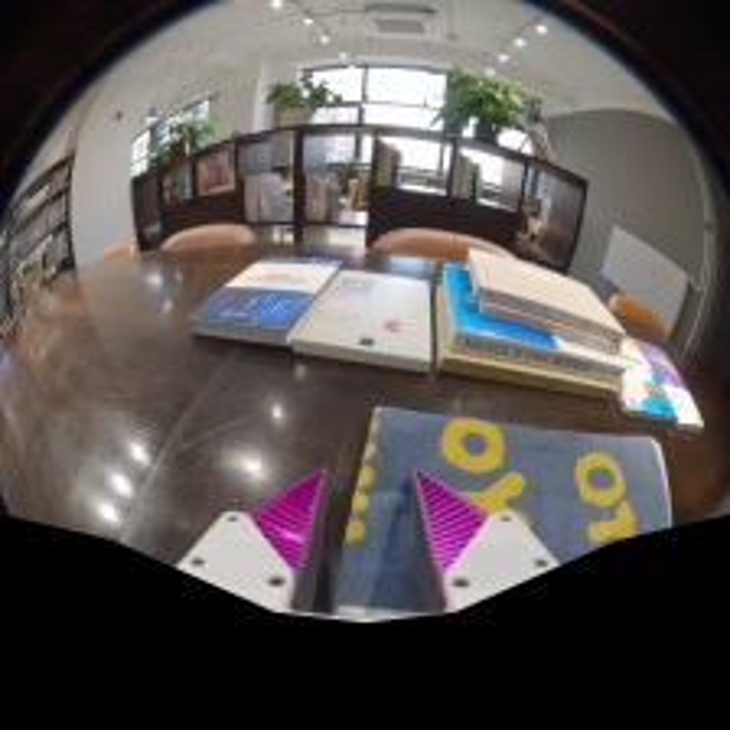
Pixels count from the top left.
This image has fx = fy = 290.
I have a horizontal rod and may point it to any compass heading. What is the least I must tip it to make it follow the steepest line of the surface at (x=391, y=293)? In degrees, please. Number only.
0

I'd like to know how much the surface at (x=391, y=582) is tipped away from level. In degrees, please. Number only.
4

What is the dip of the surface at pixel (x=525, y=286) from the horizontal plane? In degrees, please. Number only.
2

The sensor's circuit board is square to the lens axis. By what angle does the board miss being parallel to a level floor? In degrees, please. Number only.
50

